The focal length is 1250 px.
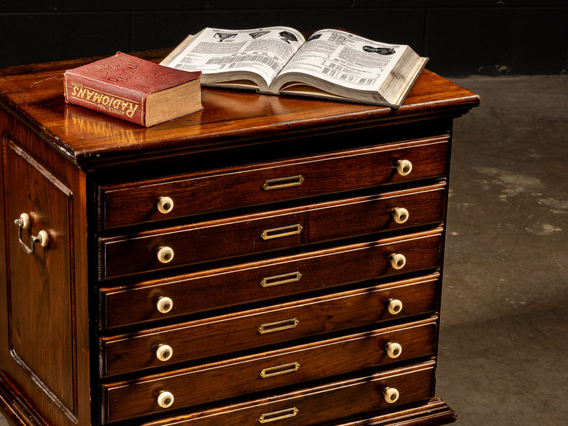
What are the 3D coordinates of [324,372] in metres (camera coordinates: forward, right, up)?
(2.97, 0.10, -0.38)

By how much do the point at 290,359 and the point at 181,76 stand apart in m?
0.71

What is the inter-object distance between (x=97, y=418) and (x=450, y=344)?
1.40 m

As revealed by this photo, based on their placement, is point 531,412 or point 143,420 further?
point 531,412

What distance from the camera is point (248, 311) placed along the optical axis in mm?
2817

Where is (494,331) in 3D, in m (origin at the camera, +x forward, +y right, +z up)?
(3.86, 0.64, -0.36)

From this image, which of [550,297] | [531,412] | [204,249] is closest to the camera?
[204,249]

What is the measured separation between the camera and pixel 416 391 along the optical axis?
3133 millimetres

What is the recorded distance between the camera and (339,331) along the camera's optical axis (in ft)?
9.71

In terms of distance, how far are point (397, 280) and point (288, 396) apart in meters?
0.38

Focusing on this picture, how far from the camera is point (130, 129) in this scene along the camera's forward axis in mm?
2590

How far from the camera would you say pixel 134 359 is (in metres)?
2.71

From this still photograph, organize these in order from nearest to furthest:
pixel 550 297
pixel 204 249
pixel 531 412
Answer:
pixel 204 249, pixel 531 412, pixel 550 297

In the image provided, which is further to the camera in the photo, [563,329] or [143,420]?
[563,329]

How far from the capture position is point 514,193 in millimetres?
4939

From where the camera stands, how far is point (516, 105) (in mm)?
6035

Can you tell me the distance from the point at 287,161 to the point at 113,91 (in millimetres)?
407

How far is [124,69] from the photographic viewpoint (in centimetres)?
277

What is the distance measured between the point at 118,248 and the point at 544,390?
59.1 inches

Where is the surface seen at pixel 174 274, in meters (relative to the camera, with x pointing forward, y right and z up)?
(2.70, -0.24, -0.13)

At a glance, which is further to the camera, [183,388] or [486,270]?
[486,270]

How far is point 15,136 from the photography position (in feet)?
9.42

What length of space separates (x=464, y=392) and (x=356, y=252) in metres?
0.82
